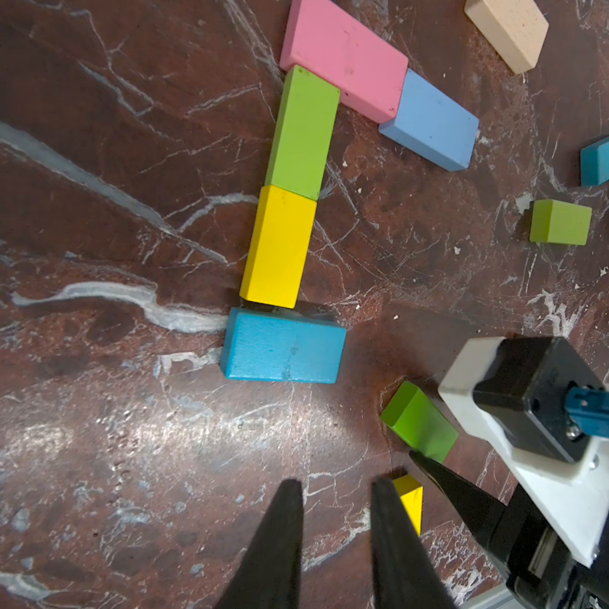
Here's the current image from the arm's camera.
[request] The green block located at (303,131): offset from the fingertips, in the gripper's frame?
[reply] The fingertips will meet the green block located at (303,131) after a gripper-frame move of 0.6 in left, 3.3 in up and 4.4 in forward.
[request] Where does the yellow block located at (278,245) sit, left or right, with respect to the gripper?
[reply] Left, as far as I can tell.
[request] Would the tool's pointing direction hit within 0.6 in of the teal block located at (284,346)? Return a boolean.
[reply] false
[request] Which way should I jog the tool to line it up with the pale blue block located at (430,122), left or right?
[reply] Right, judging by the image.
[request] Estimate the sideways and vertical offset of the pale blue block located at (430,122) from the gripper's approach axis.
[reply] Shift 2.0 in right and 3.4 in up.
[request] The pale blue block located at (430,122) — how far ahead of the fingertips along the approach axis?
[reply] About 5.8 in.
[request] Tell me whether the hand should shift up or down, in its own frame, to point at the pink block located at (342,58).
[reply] For pointing at the pink block located at (342,58), the required vertical shift in gripper coordinates is up.
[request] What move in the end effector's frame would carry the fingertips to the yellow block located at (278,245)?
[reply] It's 1.1 in left, 1.5 in up and 3.6 in forward in the gripper's frame.
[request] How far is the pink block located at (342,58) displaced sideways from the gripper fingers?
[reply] From here, 0.1 in right.
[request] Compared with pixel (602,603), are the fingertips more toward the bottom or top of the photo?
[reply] The fingertips are nearer the top of the photo than pixel (602,603).
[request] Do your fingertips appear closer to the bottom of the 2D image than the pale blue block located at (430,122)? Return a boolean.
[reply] True.
